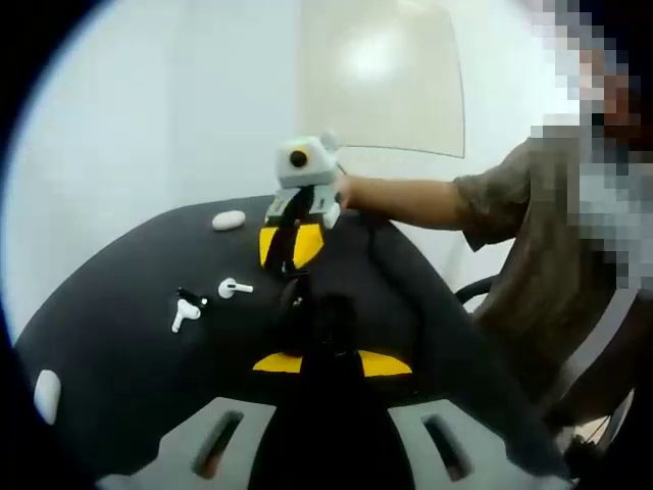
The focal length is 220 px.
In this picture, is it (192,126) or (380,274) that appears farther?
(192,126)

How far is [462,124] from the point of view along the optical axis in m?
0.586

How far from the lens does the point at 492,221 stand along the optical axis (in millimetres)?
264

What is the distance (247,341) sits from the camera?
0.132 m

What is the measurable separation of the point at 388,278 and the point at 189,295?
18.5 cm

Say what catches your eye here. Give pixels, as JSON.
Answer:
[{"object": "black charging case", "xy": [297, 308]}]

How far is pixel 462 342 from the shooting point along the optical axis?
0.404ft

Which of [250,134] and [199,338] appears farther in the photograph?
[250,134]

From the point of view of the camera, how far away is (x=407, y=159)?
2.108 feet

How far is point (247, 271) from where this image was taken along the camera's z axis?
221mm

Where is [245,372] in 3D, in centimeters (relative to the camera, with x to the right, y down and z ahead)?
(-5.4, 7.3, 10.9)

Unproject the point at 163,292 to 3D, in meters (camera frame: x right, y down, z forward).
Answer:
(-0.184, 0.044, 0.177)

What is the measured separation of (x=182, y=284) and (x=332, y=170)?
0.736 ft

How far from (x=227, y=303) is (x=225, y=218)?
22.8 centimetres

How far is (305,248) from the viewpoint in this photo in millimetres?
208

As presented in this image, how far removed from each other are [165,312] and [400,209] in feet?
1.135

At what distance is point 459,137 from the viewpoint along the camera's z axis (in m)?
0.610

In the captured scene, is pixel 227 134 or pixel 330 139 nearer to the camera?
pixel 330 139
